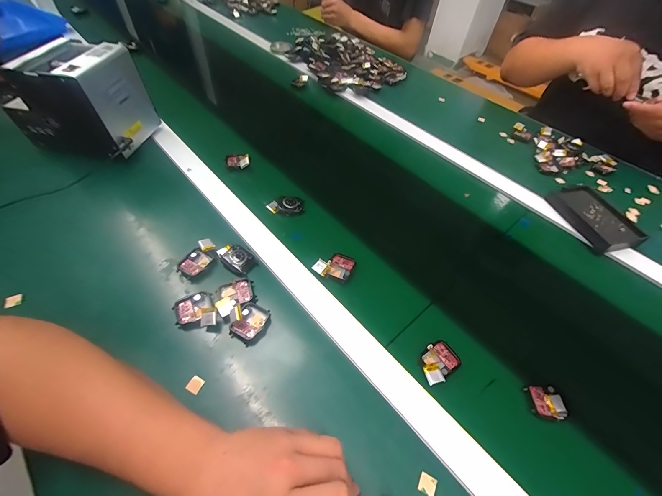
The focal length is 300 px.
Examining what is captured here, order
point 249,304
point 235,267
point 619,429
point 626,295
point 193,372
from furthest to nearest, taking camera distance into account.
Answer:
point 619,429, point 626,295, point 235,267, point 249,304, point 193,372

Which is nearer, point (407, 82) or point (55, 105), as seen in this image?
point (55, 105)

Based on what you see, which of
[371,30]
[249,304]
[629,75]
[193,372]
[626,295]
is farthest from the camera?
[371,30]

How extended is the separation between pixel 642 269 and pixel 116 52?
2.981 feet

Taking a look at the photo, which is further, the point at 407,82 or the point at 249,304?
the point at 407,82

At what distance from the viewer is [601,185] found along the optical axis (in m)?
0.617

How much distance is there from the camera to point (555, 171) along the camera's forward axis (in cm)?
62.0

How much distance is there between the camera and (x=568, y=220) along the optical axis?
1.725ft

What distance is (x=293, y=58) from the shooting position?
84.7cm

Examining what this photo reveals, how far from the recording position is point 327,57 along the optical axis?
2.711 feet

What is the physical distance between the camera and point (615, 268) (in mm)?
496

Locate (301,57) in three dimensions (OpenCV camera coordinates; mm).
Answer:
(-82, -536, 842)

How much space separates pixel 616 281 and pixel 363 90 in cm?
65.3

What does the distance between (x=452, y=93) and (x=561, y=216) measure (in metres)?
0.486

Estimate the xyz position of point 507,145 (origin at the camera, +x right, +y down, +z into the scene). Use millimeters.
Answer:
(402, -233, 682)

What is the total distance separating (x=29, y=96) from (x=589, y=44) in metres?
1.062

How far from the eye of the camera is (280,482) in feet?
0.723

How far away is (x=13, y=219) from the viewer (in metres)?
0.487

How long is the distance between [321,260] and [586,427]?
84.1 centimetres

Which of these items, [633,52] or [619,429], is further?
[619,429]

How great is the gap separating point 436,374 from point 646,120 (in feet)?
2.279

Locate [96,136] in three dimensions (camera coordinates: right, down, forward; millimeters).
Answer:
(-464, -220, 594)

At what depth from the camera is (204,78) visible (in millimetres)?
1340
